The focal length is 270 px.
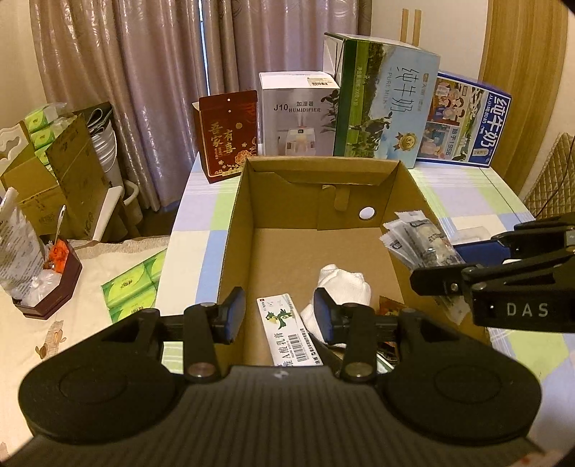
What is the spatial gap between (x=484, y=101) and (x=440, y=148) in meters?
0.182

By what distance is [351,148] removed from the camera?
504 millimetres

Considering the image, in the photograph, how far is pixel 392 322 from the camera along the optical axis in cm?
8.8

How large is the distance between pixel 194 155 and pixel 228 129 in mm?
1141

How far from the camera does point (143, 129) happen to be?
1277mm

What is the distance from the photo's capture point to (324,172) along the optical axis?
344 mm

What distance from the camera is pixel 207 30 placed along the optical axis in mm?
969

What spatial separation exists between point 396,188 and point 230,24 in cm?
116.9

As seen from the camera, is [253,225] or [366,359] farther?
[253,225]

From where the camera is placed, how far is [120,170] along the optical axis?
4.416 ft

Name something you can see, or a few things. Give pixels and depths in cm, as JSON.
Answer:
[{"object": "ointment box", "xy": [290, 329], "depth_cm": 24.6}]

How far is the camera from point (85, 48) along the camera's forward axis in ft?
2.912

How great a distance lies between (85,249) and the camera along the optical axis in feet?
2.435

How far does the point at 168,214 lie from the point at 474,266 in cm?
169.5

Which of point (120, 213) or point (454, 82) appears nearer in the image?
point (454, 82)

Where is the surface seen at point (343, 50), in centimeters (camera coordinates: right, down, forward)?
(10.1, -28.8, 36.1)

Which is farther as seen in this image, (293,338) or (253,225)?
(253,225)

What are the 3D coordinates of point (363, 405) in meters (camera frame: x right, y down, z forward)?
(0.018, 0.039, 0.047)
